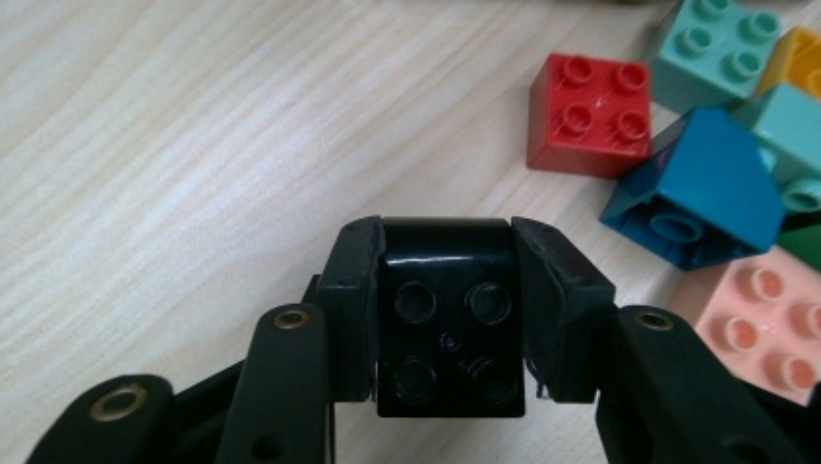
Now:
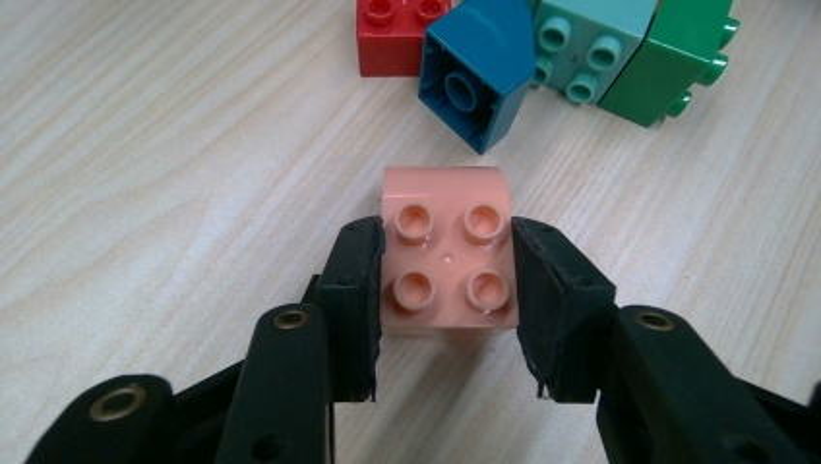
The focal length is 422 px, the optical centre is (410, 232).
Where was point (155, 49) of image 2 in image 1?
[300, 89]
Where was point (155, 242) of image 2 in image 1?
hidden
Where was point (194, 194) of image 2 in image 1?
hidden
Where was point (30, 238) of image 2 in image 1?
[173, 291]
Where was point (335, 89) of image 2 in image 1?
[487, 166]
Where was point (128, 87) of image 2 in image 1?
[271, 132]
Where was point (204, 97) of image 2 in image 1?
[349, 155]
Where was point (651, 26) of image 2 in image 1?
out of view
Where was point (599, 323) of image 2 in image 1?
on the gripper
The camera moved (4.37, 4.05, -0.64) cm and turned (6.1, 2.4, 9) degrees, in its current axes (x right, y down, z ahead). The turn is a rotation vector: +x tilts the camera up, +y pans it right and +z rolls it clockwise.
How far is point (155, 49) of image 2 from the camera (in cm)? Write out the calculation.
In image 1: (300, 89)
Lens distortion: small
Corrected for the turn = (300, 89) rotated by (-6.1, -2.4, -9) degrees = (267, 156)
Parallax in x = 267 - 155 = 112 px
Pixels from centre = 267 - 410 = -143 px
Depth = (focal length × move right - pixels from centre × move ahead) / parallax = (422 × 4.37 - (-143) × (-0.64)) / 112 = (1844.14 - 91.52) / 112 = 1752.62 / 112 = 15.6 cm
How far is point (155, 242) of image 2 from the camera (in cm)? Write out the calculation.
In image 1: hidden, so can't triangulate
Depth by eye ≈ 12.8 cm
